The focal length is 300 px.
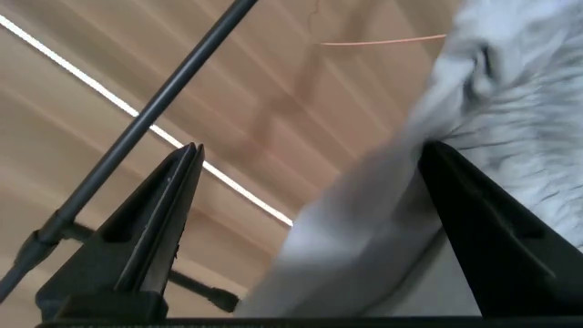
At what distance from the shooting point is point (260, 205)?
79.2cm

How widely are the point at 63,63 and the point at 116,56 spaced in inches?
3.52

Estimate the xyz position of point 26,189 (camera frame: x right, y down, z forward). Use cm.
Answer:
(-52.6, 5.8, 60.2)

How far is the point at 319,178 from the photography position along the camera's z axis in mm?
855

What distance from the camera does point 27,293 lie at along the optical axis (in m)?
0.69

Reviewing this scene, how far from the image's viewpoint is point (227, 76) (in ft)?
2.21

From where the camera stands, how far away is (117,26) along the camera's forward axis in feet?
1.89

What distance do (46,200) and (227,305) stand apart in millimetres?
437

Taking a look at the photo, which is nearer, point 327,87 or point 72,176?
point 72,176

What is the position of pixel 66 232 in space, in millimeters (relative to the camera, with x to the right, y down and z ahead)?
(-298, 97, 399)

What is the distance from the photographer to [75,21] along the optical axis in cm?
54.9

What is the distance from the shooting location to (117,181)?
0.67 m

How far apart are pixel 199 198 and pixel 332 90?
43.7 cm

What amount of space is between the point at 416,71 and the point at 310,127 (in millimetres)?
353

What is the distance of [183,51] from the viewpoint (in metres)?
0.63

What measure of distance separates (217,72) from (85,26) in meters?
0.25

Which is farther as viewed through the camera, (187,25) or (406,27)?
(406,27)

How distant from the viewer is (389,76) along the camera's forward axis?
0.83m

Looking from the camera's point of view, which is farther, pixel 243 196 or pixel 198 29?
pixel 243 196

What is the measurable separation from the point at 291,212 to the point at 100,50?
22.74 inches

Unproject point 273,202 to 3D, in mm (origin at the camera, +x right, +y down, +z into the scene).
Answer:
(-39, 111, 803)
